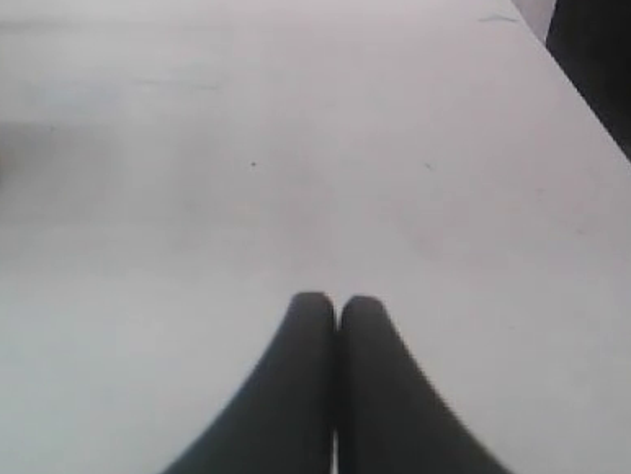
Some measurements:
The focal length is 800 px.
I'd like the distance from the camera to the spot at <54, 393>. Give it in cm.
31.0 cm
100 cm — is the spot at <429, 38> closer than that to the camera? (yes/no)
yes
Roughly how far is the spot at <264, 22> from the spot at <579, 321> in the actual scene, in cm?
30.9 cm
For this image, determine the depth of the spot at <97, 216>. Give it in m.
0.386 m
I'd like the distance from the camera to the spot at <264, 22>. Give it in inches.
21.8 in
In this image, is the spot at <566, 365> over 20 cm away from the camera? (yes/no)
yes
